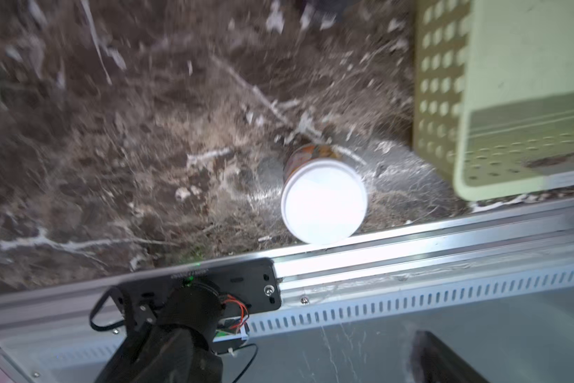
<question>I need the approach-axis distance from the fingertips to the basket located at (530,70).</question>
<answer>Roughly 7.2 in ahead of the tips.</answer>
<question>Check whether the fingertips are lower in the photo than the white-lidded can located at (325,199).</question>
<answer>Yes.</answer>
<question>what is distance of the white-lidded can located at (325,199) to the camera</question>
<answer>Its depth is about 7.0 in.</answer>
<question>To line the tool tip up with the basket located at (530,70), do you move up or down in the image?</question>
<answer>Camera frame says up.</answer>
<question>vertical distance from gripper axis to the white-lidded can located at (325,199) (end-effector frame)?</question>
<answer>Nudge it 0.6 in up.</answer>
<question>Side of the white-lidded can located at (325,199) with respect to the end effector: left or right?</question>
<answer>Should be right.</answer>
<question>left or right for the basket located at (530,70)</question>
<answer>I'm going with right.</answer>
